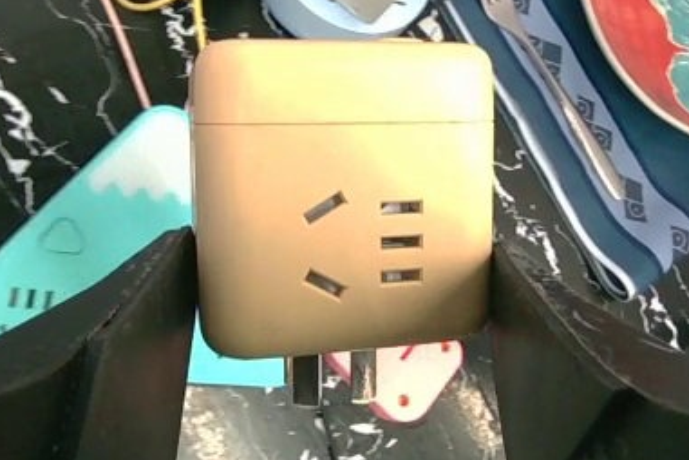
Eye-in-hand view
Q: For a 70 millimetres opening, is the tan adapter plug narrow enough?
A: yes
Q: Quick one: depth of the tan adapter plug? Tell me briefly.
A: The distance between the lens and the tan adapter plug is 124 millimetres.
